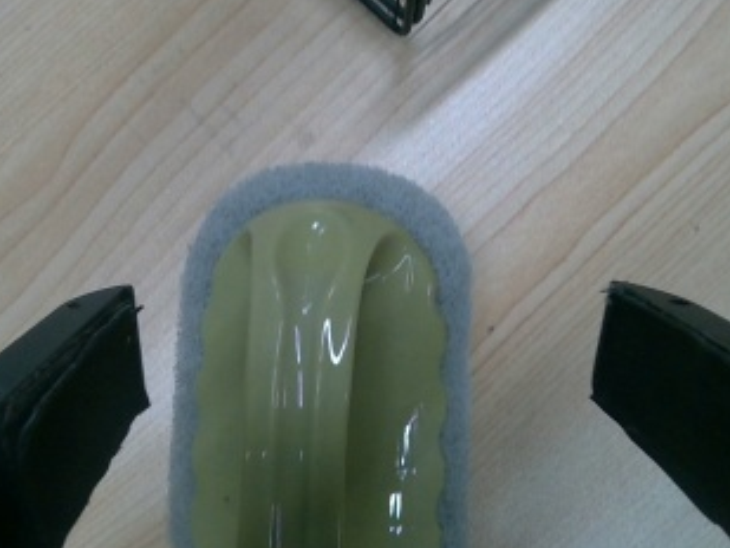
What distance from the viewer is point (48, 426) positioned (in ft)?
0.205

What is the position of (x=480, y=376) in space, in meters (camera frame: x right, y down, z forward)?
(0.034, 0.031, 0.157)

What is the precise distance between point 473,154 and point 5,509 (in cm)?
14.7

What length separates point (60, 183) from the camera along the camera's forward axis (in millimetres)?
166

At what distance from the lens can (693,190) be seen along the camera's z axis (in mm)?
162

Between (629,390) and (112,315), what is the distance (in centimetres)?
8.8

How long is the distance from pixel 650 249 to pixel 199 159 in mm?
143

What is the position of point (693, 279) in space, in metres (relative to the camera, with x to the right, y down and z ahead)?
(0.095, 0.002, 0.159)

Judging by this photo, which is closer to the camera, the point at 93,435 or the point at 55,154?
the point at 93,435

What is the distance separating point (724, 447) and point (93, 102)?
19.1 cm

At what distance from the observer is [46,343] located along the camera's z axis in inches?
2.69

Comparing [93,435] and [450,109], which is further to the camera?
[450,109]

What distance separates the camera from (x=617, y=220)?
0.161m

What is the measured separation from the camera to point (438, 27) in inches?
6.68

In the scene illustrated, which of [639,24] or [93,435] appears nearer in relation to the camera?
[93,435]

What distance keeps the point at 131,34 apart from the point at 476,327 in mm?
153

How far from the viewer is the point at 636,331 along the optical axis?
0.090 meters

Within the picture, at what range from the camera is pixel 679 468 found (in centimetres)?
8.4

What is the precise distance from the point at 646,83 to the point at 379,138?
0.272 feet

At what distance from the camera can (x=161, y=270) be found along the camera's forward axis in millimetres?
162

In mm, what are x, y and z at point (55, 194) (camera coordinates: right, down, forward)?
(-106, -27, 166)
